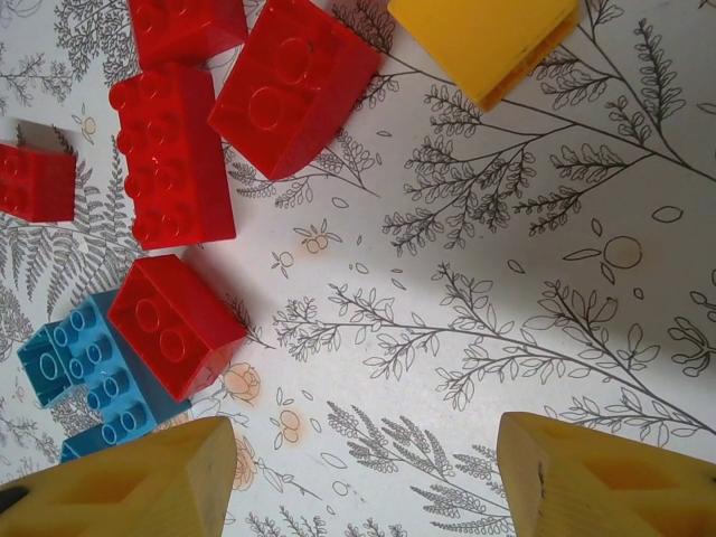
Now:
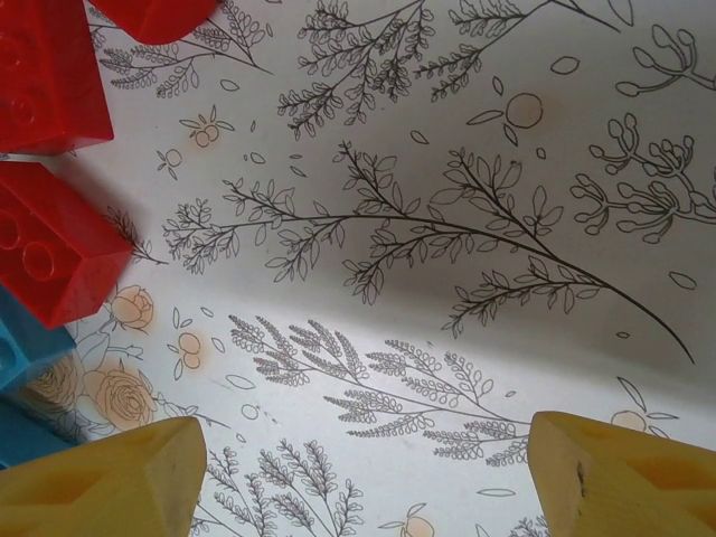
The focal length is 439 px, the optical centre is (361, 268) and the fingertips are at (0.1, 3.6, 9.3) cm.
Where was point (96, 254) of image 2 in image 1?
[219, 345]
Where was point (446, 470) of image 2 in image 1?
out of view
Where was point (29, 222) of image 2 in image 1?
[167, 312]
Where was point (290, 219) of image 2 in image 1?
[388, 325]
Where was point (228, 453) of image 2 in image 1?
[318, 522]
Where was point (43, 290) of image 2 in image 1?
[174, 369]
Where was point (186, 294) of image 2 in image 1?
[290, 377]
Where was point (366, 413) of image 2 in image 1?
[450, 508]
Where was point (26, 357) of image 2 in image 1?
[154, 419]
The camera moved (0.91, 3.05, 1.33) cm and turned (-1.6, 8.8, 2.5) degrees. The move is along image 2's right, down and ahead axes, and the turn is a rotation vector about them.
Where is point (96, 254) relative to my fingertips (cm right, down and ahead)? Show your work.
Match in image 1: (219, 345)
Lens distortion: small
With the camera's turn undone = (219, 345) rotated by (1.6, -8.8, -2.5) degrees = (144, 345)
Shift in y = 345 − 254 = 91 px
Pixels from centre = 345 − 268 = 77 px
Depth = (focal length × move down − pixels from centre × move ahead) ÷ shift = (439 × 3.05 − 77 × 1.33) ÷ 91 = (1338.95 − 102.41) ÷ 91 = 1236.54 ÷ 91 = 13.6 cm
Right of the camera = (x − centre x) × depth ÷ focal length = (96 − 361) × 13.6 ÷ 439 = -8.2 cm
Down from the camera = (y − centre y) × depth ÷ focal length = (254 − 268) × 13.6 ÷ 439 = -0.4 cm
Offset = (right, down, depth) − fingertips = (-8.2, -0.4, 13.6) − (0.1, 3.6, 9.3) = (-8.3, -4.0, 4.3) cm
Is that point where the fingertips would close? no
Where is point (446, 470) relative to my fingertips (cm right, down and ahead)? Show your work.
Match in image 1: out of view, so can't triangulate
Depth by eye ≈ 13.7 cm
Right of the camera = (x − centre x) × depth ÷ focal length = (446 − 361) × 13.7 ÷ 439 = 2.7 cm
Down from the camera = (y − centre y) × depth ÷ focal length = (470 − 268) × 13.7 ÷ 439 = 6.3 cm
Offset = (right, down, depth) − fingertips = (2.7, 6.3, 13.7) − (0.1, 3.6, 9.3) = (2.6, 2.7, 4.4) cm
Is that point where the fingertips would close? no
